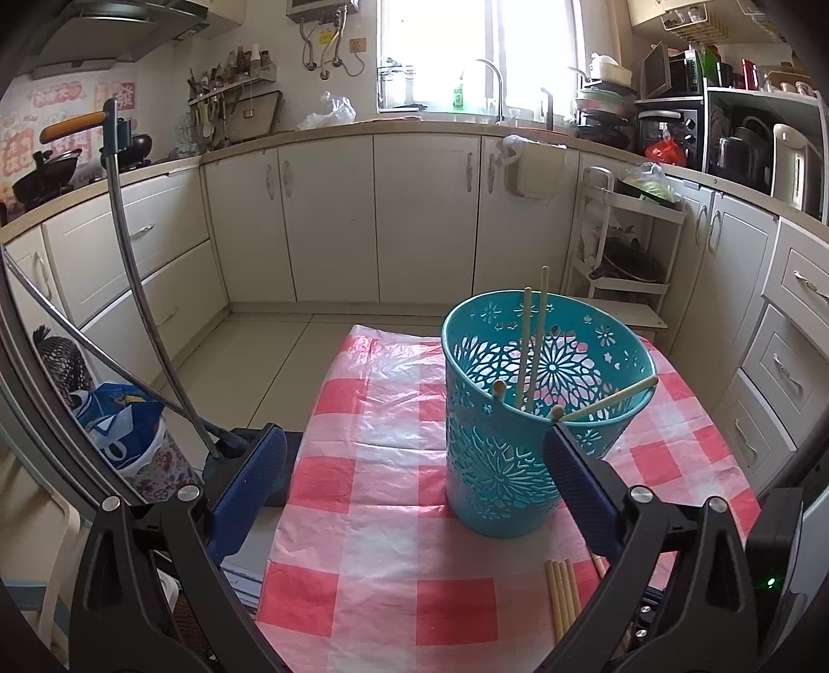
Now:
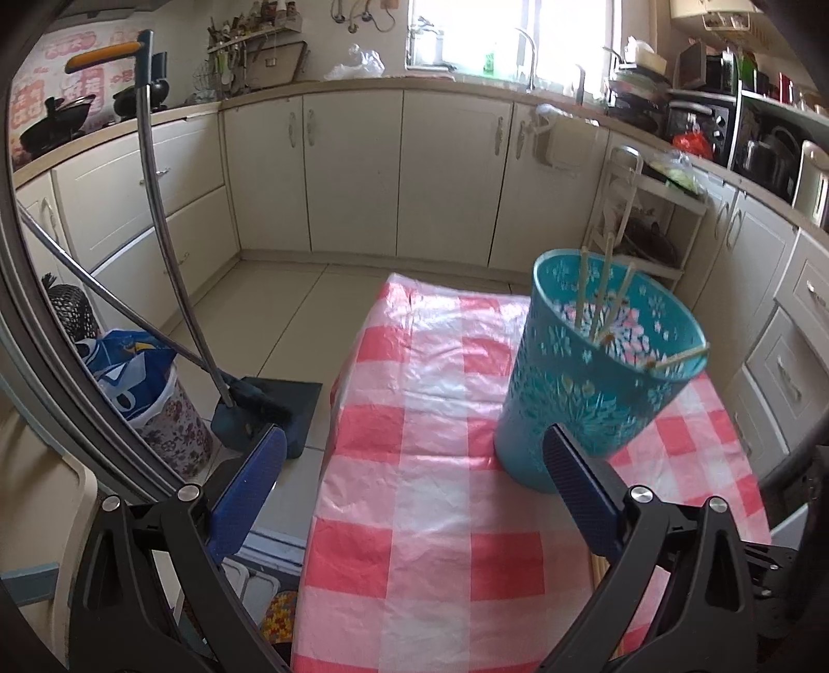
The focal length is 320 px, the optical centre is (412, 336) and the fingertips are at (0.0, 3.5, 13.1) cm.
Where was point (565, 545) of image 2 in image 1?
[521, 590]
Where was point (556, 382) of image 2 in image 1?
[471, 435]
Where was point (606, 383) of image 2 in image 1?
[517, 435]
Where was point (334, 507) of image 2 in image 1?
[286, 552]
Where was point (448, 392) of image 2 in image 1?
[401, 441]
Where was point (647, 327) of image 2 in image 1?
[598, 358]
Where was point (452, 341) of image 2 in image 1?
[408, 389]
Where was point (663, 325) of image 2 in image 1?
[614, 355]
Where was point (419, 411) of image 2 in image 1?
[371, 461]
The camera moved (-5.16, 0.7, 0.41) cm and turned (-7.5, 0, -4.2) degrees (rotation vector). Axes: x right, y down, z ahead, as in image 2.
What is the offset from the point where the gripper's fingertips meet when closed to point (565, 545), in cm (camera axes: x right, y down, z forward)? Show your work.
In image 1: (521, 590)
Lens distortion: too large to triangulate
Depth by eye ≈ 19.0 cm
Right of the camera ≈ 12.0 cm
Down from the camera ≈ 16.4 cm
From the fingertips = (right, down, depth) − fingertips = (12.0, 16.4, 19.0) − (0.0, 3.5, 13.1) = (12.0, 12.9, 5.9) cm
Between the fingers? no
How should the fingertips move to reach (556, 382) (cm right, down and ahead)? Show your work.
In image 1: (471, 435)
Lens distortion: too large to triangulate
Depth by eye ≈ 16.3 cm
Right of the camera ≈ 8.0 cm
Down from the camera ≈ 2.6 cm
From the fingertips = (right, down, depth) − fingertips = (8.0, 2.6, 16.3) − (0.0, 3.5, 13.1) = (8.0, -0.9, 3.2) cm
Between the fingers? no
